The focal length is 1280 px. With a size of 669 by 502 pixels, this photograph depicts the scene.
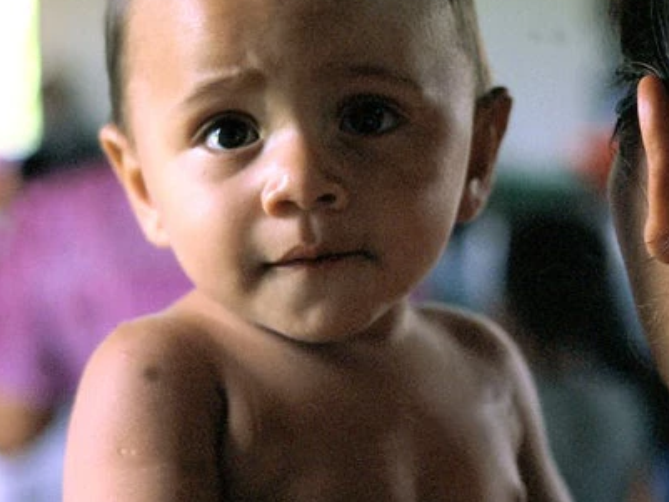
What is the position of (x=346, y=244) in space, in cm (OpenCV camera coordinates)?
(0, 0, 54)

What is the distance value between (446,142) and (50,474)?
43 cm

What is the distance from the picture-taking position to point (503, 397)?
64 cm

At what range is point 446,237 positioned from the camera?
579 mm

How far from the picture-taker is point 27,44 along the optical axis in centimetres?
63

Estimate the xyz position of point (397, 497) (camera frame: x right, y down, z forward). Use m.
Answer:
(0.03, 0.11, 0.57)

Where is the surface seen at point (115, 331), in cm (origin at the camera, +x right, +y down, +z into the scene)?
(-10, 4, 57)

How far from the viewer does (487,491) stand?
1.97ft

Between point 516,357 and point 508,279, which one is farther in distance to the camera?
point 508,279

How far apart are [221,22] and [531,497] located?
0.28 meters

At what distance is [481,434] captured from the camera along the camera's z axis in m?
0.61

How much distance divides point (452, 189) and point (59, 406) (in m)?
0.40

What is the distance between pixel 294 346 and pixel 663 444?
1.56 ft

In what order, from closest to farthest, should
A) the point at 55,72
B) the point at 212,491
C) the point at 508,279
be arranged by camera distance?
the point at 212,491 → the point at 55,72 → the point at 508,279

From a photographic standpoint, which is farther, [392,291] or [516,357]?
[516,357]

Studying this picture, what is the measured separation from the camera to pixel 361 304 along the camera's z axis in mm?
552

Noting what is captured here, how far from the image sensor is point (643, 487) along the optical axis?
3.04 ft

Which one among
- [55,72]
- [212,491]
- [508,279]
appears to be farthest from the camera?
[508,279]

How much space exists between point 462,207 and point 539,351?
0.32 m

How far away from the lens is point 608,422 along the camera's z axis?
0.99m

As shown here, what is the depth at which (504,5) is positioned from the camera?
69cm

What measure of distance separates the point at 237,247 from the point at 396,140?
0.27ft

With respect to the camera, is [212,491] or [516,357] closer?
[212,491]
